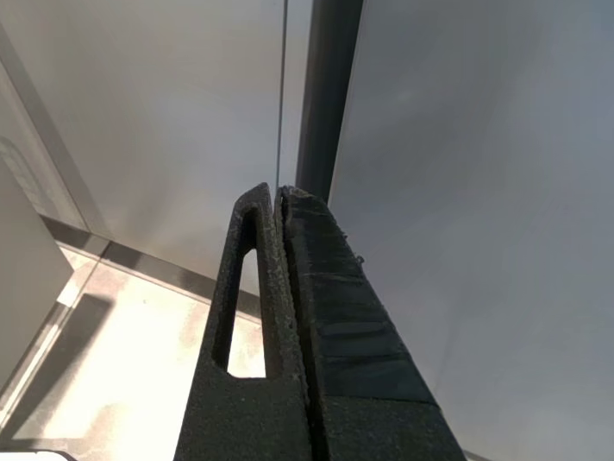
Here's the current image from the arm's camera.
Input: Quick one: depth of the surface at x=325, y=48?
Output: Around 0.410 metres.
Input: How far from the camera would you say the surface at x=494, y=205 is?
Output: Around 0.355 metres.
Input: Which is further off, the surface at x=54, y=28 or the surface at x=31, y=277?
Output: The surface at x=31, y=277.
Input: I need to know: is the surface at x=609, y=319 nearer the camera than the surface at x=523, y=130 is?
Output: No.
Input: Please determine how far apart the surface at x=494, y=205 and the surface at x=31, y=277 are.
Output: Around 0.636 metres.
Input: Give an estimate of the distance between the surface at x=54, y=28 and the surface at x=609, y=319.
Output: Around 0.504 metres.
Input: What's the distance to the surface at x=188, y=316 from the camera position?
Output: Around 0.904 metres.
